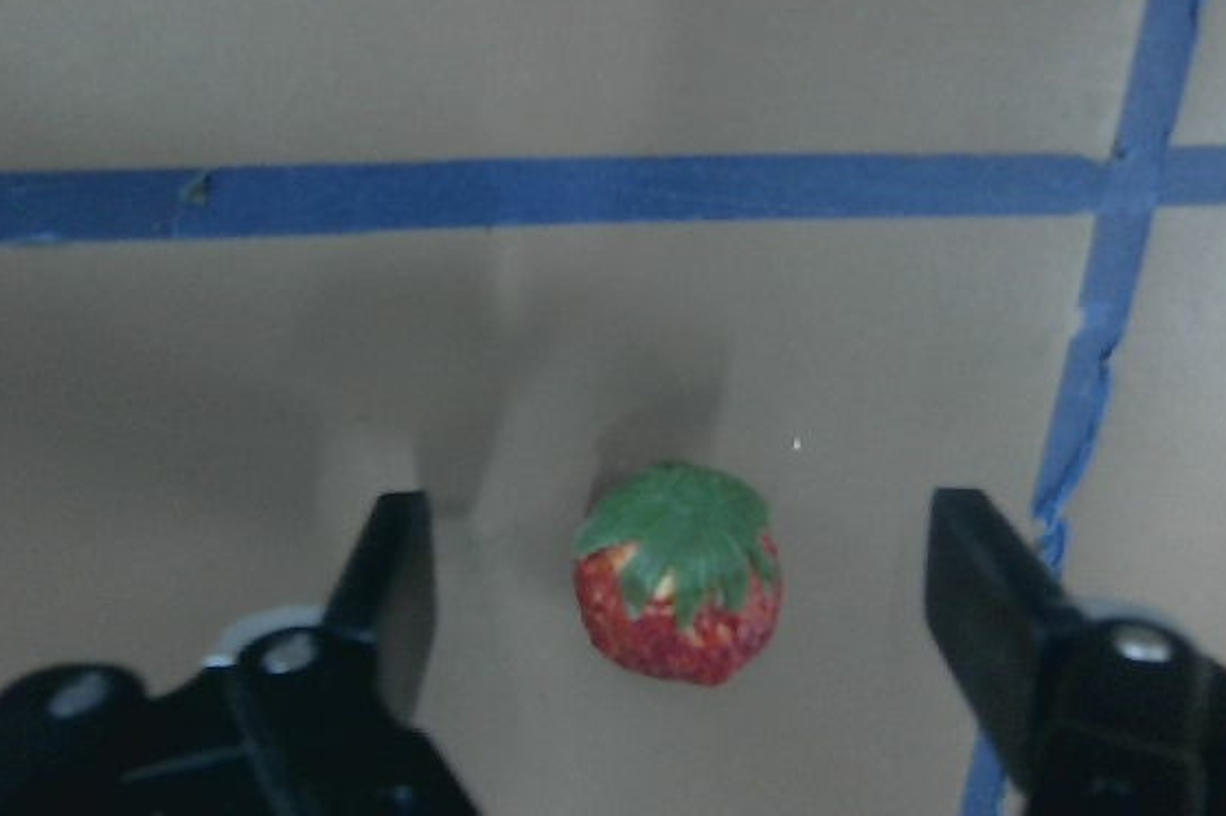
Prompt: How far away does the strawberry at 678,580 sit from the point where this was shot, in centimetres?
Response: Approx. 14 centimetres

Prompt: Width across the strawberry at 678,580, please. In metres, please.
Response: Approx. 0.03 metres

